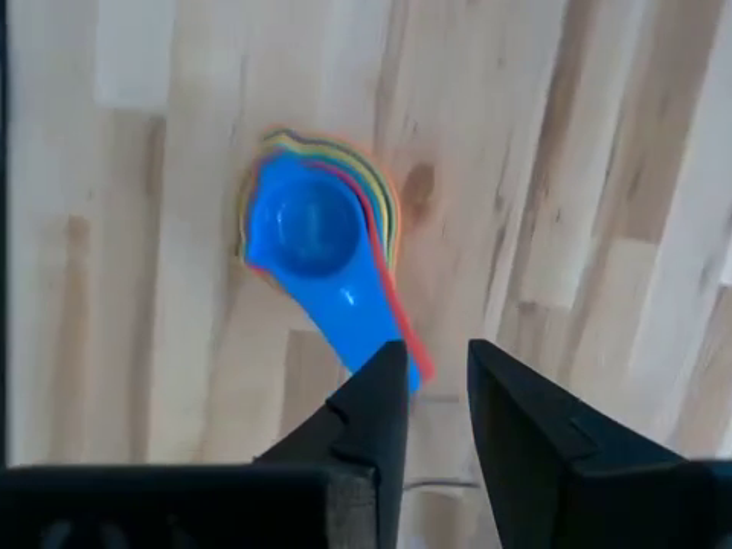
How much distance separates the camera from the point at column 66, row 109?
=> Its depth is about 30.5 centimeters.
How much distance separates the camera from the point at column 618, row 23?
=> Its depth is about 27.2 centimeters.
How much distance separates the camera from the point at column 192, row 354?
=> Its depth is about 33.2 centimeters.
How much distance separates the camera from the point at column 395, row 61?
=> Its depth is about 28.5 centimeters.
